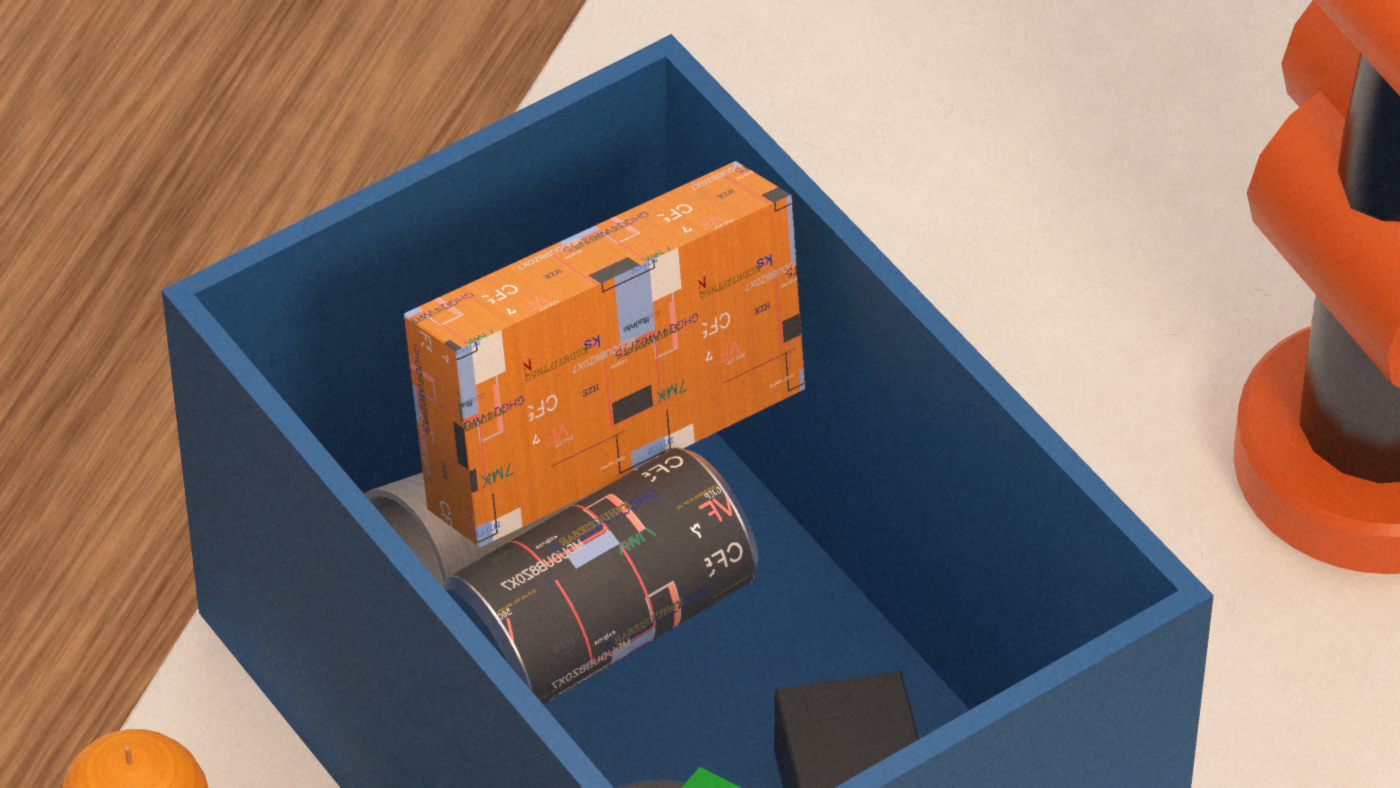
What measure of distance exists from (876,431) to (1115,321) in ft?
0.788

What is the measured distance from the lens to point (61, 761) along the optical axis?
3.242m

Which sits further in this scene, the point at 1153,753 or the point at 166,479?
the point at 166,479

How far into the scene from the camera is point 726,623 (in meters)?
2.430

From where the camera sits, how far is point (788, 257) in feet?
7.523

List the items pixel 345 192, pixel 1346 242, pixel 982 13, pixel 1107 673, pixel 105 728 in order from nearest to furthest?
pixel 1107 673 → pixel 1346 242 → pixel 982 13 → pixel 105 728 → pixel 345 192

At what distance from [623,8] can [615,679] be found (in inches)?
16.49

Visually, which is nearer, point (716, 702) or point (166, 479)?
point (716, 702)

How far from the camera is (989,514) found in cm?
228.7

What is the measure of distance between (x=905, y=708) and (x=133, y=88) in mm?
1384

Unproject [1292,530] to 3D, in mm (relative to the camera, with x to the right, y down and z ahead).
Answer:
(268, 62, 2449)

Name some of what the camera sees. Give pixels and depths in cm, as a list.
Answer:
- can [610, 572]: 224.5 cm

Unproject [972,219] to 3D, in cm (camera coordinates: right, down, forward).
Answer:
(13.0, -8.3, 259.2)

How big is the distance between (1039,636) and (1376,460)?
0.715ft

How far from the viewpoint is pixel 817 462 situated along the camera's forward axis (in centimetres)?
241.8

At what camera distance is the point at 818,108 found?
2639 millimetres

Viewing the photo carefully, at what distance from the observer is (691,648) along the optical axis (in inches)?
95.31

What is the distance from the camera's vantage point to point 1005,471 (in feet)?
7.396
